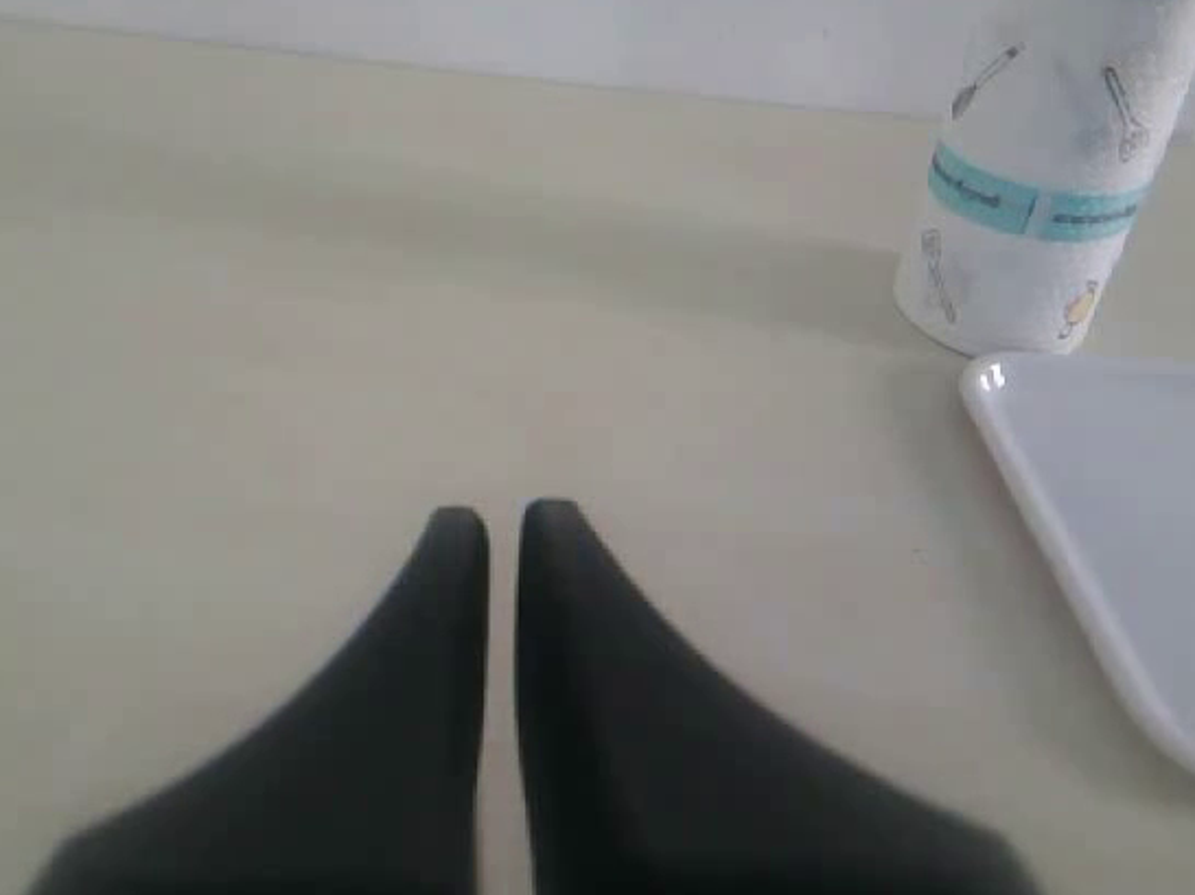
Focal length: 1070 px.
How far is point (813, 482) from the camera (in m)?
0.366
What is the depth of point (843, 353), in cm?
43.0
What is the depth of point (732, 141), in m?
0.590
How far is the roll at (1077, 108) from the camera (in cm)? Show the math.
Physical size ≈ 7.2 cm
Endpoints: (976, 73), (1168, 139)
Apparent size = √((1168 - 976)² + (139 - 73)²) = 203 px
Depth = focal length · physical size / apparent size = 1070 · 7.2 / 203 = 38.0 cm
